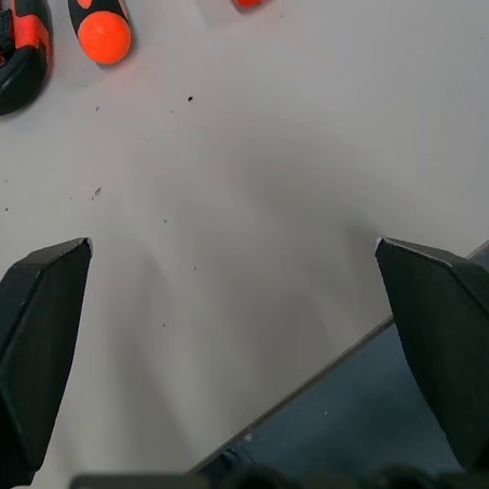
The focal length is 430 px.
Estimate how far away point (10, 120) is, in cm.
18.6
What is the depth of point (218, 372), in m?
0.115
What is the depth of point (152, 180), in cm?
14.7
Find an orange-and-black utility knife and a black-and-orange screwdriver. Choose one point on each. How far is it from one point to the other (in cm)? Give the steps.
Orange-and-black utility knife: at (11, 49), depth ≈ 18.7 cm
Black-and-orange screwdriver: at (99, 18), depth ≈ 17.0 cm
Difference in the image plane ≈ 4.3 cm
Depth difference = 18.7 − 17.0 = 1.7 cm
Distance = √(difference in the image plane² + depth difference²) = √(4.3² + 1.7²) = 4.6 cm
